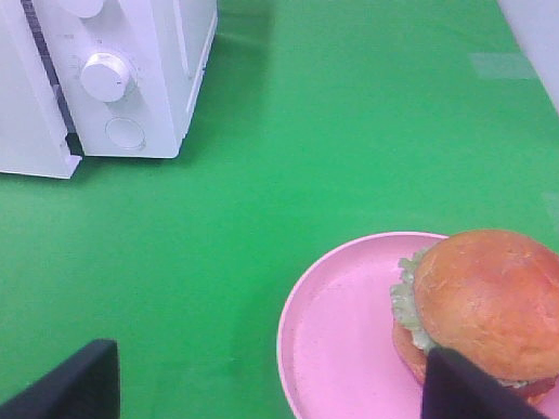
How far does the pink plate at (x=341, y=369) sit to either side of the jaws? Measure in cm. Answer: 4.9 cm to the right
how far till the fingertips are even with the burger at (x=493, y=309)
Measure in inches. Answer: 6.4 in
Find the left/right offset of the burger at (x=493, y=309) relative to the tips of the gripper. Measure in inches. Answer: 4.8 in to the right
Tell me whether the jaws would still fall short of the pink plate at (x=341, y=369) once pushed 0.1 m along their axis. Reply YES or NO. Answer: YES
